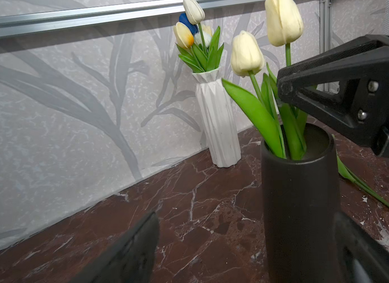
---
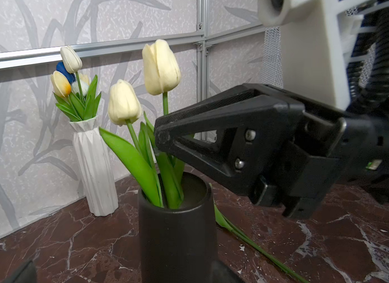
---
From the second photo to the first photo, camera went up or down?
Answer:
down
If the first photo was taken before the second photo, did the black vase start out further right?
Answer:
yes
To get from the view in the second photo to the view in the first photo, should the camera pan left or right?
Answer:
left
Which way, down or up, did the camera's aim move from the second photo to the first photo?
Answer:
down
